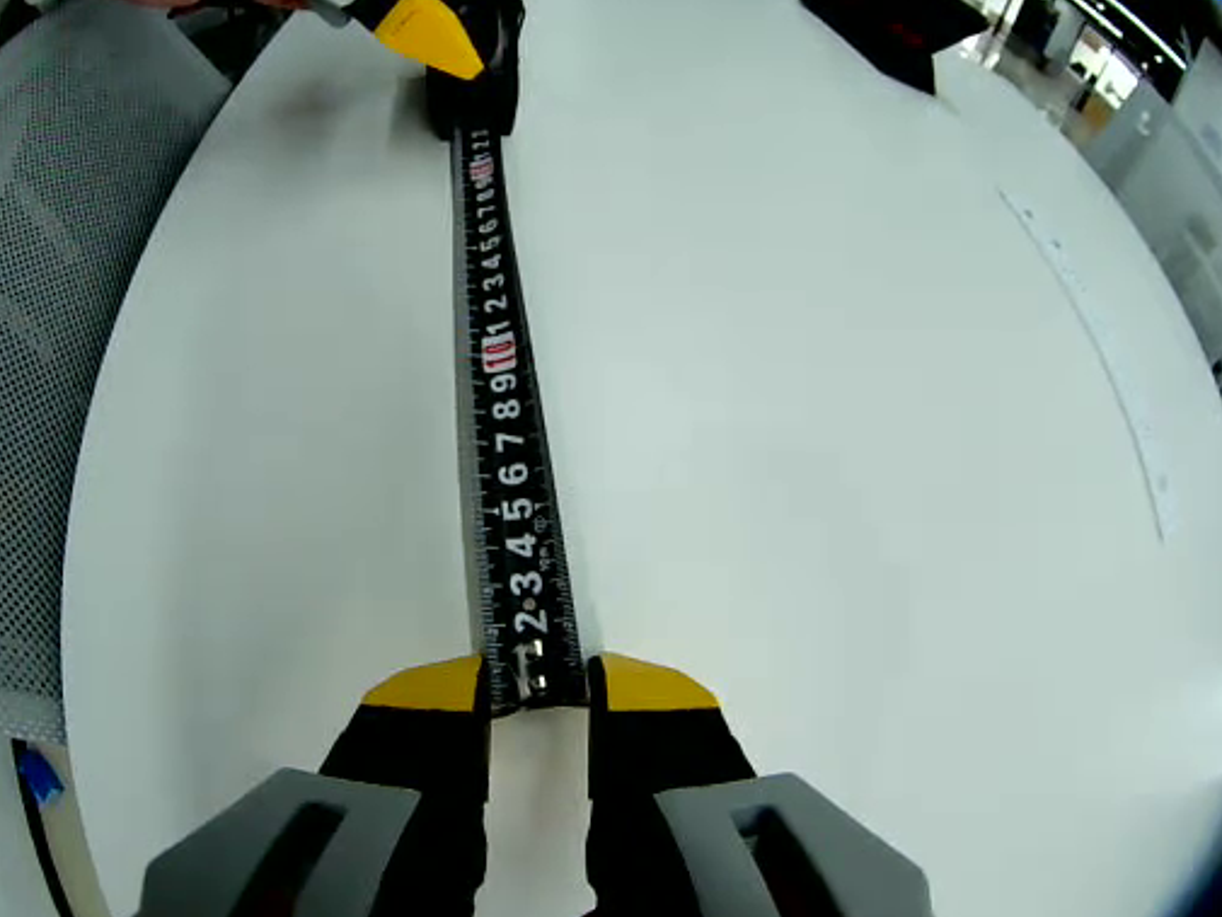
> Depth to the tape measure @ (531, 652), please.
Estimated at 109 mm.
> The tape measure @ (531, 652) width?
Roughly 25 mm.
